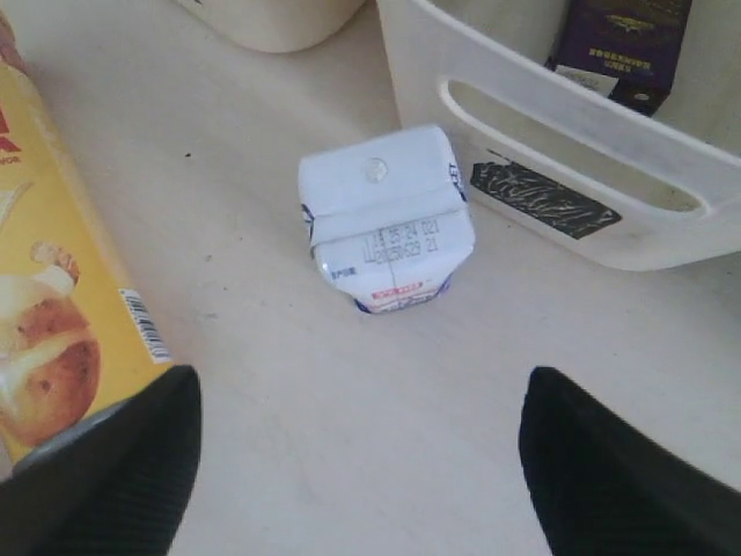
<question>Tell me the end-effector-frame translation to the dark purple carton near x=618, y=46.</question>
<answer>right: 10.9 cm / up: 6.9 cm / forward: 15.8 cm</answer>
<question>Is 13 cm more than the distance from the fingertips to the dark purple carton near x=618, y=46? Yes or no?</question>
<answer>no</answer>
